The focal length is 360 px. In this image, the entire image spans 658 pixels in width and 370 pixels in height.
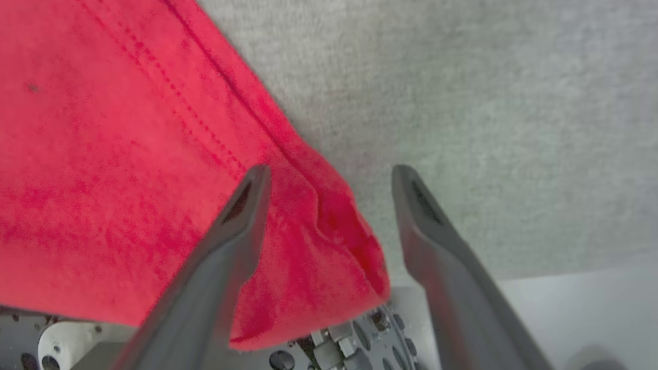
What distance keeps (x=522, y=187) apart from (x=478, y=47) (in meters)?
0.047

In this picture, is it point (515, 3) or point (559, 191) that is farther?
point (559, 191)

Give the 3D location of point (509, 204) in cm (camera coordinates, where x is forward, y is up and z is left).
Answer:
(11.6, -0.6, -5.8)

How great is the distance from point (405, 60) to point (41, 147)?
117 millimetres

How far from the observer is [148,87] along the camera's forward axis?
100mm

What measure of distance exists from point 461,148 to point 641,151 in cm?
5.4

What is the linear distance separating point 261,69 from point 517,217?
0.094 m

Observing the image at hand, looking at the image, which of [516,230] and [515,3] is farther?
[516,230]

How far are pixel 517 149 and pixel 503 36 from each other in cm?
3.5

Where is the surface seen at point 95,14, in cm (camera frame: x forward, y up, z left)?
(9.3, 4.8, 6.6)

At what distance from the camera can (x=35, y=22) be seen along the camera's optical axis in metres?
0.095

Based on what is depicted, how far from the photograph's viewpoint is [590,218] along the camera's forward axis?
0.381ft

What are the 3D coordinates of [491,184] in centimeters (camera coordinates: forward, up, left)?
(11.4, 0.0, -5.2)

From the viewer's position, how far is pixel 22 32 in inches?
3.80

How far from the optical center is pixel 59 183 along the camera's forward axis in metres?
0.114

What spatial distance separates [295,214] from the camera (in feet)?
0.377

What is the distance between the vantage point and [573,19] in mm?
94

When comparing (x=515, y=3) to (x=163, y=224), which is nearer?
(x=515, y=3)

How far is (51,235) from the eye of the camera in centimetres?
12.2

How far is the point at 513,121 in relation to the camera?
0.106 metres

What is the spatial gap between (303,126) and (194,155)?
35 mm
